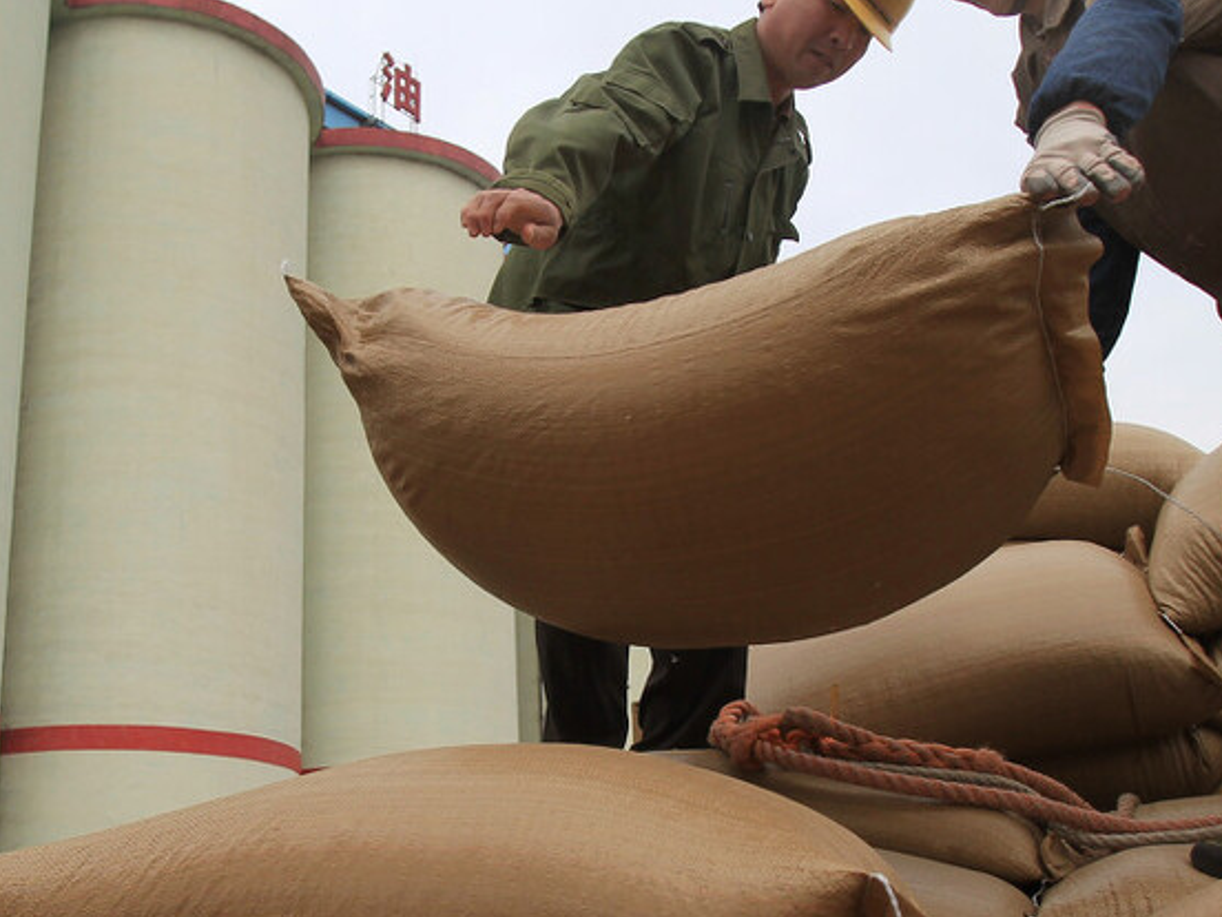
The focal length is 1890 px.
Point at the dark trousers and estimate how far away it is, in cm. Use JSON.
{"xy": [660, 698], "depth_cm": 302.2}
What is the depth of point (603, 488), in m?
2.041
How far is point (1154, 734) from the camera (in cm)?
281.4
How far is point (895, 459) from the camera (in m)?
1.952
